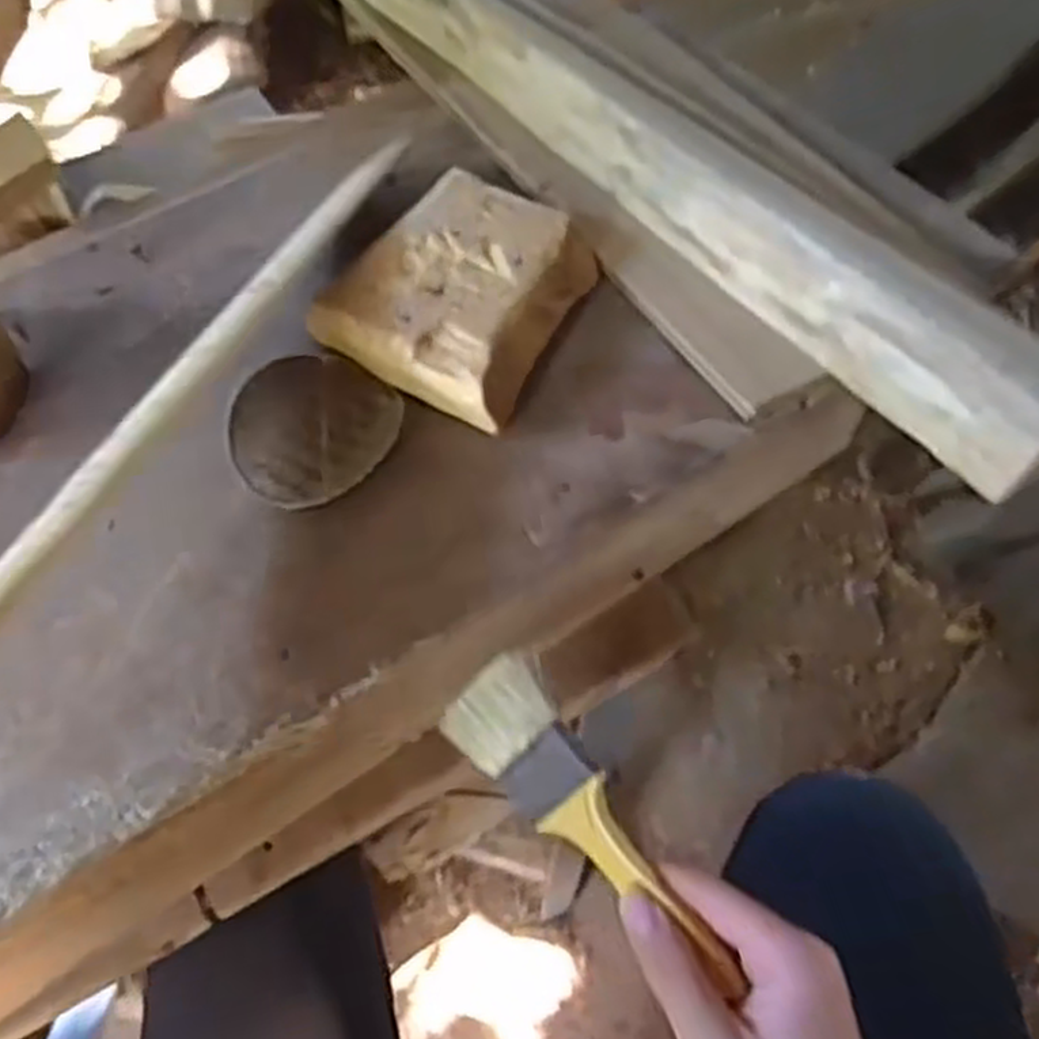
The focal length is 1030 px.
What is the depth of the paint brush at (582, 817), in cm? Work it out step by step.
Opposite edges: (457, 697), (748, 997)
Actual span across the line of sight: about 18.1 cm
Span in the image = sqrt((748 - 457)^2 + (997 - 697)^2) = 418 px
Depth = focal length * actual span / span in the image = 1030 * 18.1 / 418 = 44.6 cm
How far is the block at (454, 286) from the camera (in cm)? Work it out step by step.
Opposite edges: (517, 194), (391, 387)
Actual span across the line of sight: about 12.4 cm
Span in the image = sqrt((517 - 391)^2 + (387 - 194)^2) = 230 px
Depth = focal length * actual span / span in the image = 1030 * 12.4 / 230 = 55.5 cm
